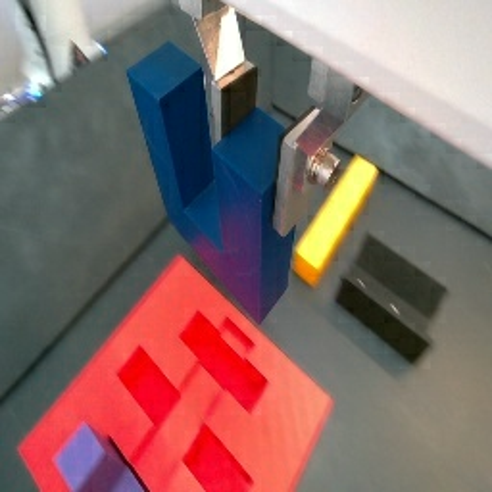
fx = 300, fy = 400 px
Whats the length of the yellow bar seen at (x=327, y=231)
Roughly 202 millimeters.

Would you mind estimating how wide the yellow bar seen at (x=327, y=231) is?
Roughly 51 millimeters.

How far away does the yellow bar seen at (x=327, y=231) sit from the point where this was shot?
Roughly 445 millimeters.

